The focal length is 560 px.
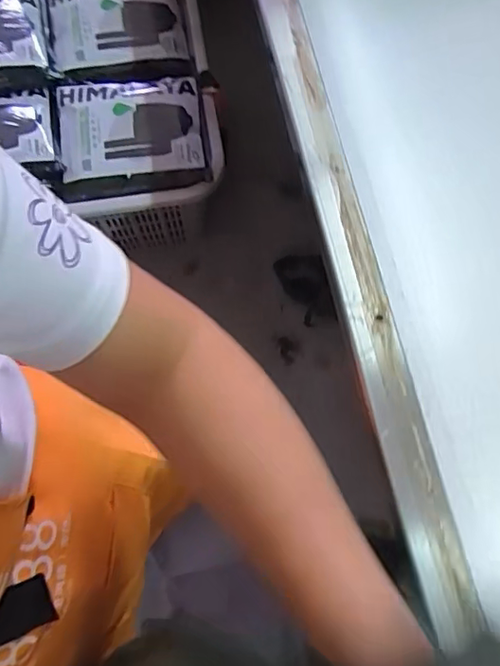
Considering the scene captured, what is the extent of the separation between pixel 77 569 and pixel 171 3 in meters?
1.100

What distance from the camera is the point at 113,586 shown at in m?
0.525

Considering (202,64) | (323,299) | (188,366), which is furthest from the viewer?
(323,299)

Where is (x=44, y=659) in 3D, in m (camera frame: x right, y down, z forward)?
(-0.149, 0.236, 0.432)

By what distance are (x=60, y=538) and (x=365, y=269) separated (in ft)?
1.278

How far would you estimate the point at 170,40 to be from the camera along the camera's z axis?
3.642 feet

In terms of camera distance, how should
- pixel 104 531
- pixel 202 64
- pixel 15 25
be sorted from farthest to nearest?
1. pixel 202 64
2. pixel 15 25
3. pixel 104 531

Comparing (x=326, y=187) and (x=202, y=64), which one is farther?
(x=202, y=64)

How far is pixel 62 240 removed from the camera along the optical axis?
0.836 ft

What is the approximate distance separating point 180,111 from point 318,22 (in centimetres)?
35.1

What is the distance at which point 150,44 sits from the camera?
1.094 m

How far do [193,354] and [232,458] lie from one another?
0.188 ft

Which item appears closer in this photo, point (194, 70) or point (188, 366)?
point (188, 366)

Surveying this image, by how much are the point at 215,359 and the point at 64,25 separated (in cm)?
106.4

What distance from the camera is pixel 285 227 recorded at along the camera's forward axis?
1394 millimetres

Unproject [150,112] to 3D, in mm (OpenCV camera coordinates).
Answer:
(-196, -433, 1052)

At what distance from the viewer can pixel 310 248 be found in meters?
1.427

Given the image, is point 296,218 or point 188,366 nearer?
point 188,366

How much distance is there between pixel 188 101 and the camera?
1.069 metres

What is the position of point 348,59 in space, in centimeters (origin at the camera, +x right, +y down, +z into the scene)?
(16.0, -44.6, 86.6)

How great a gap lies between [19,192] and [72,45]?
3.292 ft

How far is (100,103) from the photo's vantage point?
1053 mm

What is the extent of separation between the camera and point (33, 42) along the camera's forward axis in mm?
1037
